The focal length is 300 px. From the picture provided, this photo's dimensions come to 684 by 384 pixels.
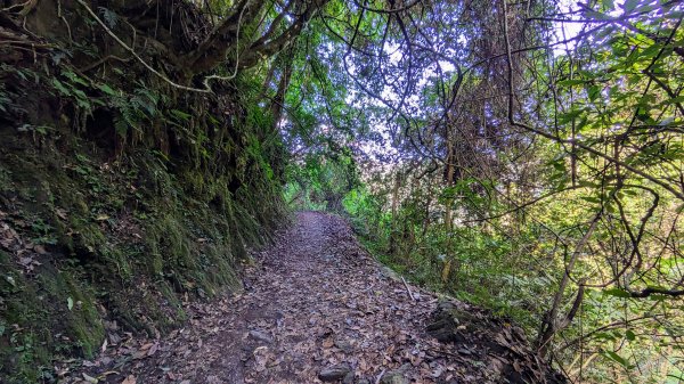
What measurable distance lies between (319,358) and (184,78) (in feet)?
15.4

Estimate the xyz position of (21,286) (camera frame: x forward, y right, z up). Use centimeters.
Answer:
(238, -253, -75)

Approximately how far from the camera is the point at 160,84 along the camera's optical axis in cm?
466

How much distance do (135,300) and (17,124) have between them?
2087 mm

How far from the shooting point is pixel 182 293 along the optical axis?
3879 mm

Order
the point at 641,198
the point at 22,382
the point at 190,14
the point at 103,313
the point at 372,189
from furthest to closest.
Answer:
the point at 372,189, the point at 190,14, the point at 641,198, the point at 103,313, the point at 22,382

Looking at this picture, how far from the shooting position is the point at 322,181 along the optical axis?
59.9 feet

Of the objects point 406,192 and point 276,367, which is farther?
point 406,192

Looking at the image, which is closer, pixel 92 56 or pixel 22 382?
pixel 22 382

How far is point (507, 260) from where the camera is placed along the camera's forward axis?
4684mm

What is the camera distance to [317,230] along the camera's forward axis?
38.6 feet

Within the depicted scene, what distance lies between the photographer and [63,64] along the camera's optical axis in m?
3.42

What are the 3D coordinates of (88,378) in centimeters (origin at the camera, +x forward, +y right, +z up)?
(245, -206, -152)

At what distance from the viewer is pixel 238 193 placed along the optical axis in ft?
24.1

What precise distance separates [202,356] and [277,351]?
755 millimetres

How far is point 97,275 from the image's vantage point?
3.02m

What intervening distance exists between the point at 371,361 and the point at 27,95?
4412mm

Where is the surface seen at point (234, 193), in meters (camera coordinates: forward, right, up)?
(7.18, -2.56, -0.03)

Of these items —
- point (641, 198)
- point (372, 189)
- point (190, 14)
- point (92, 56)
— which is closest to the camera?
point (92, 56)

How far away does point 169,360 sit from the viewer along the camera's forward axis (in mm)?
2932

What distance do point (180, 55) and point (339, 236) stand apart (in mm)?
7483

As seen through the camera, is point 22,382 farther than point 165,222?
No

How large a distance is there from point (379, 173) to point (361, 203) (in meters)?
6.10
